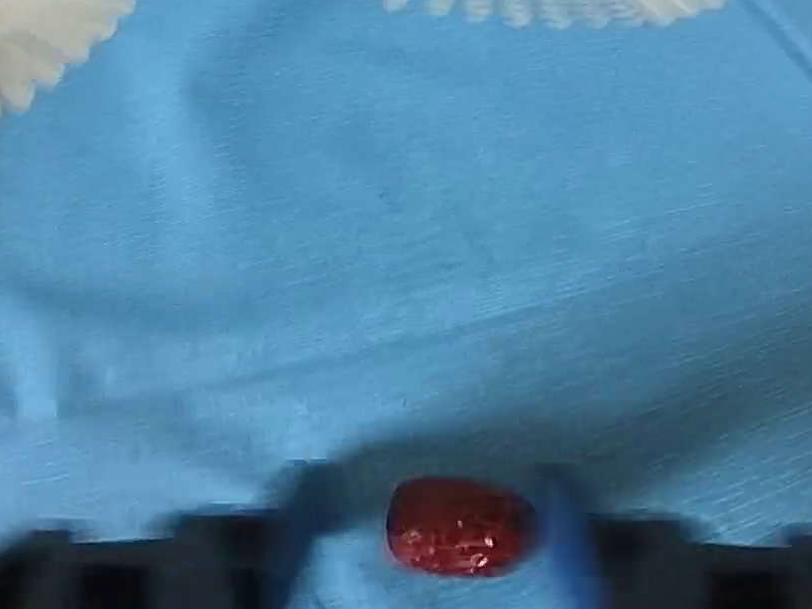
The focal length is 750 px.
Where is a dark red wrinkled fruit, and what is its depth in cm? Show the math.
Location: (446, 524)
Edges: (388, 522), (531, 532)
Size in the image = sqrt((531 - 388)^2 + (532 - 522)^2) = 143 px
Real size: about 3.0 cm
Depth = focal length * real size / size in the image = 750 * 3.0 / 143 = 15.7 cm
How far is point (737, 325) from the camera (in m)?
0.192
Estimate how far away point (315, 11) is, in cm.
25.8
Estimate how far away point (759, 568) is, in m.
0.089
